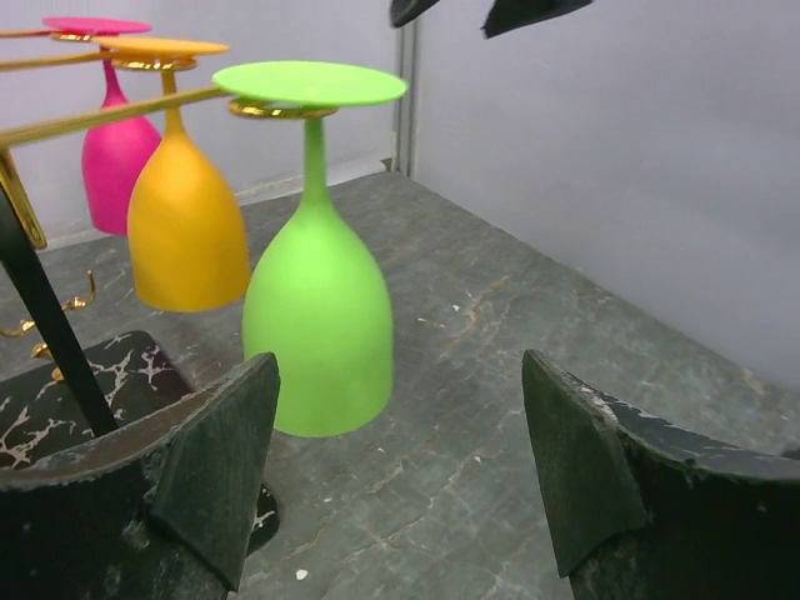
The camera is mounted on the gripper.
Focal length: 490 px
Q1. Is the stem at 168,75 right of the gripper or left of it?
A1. left

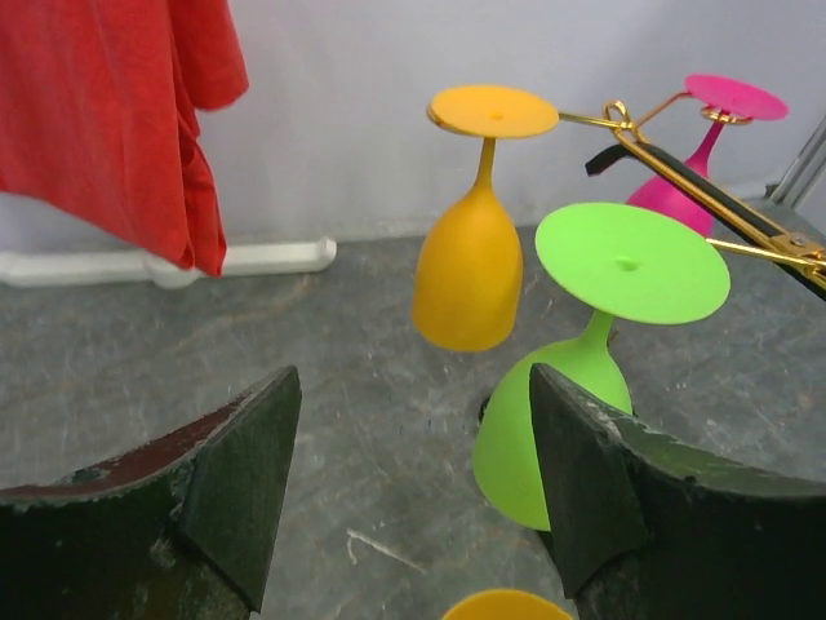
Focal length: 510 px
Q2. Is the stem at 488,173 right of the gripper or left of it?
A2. right

